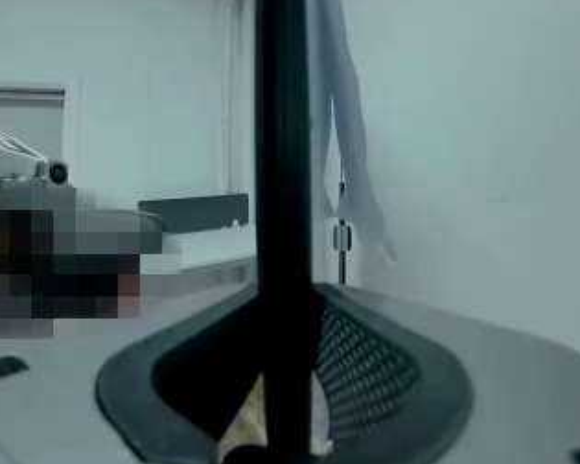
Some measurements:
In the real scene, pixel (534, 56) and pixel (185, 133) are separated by 204.0 cm, point to point.
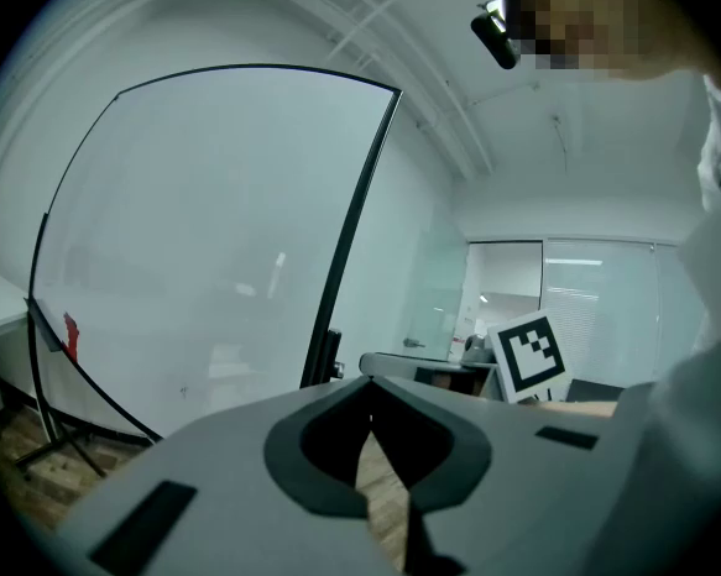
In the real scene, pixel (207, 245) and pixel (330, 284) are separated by 94.3 cm, point to point.
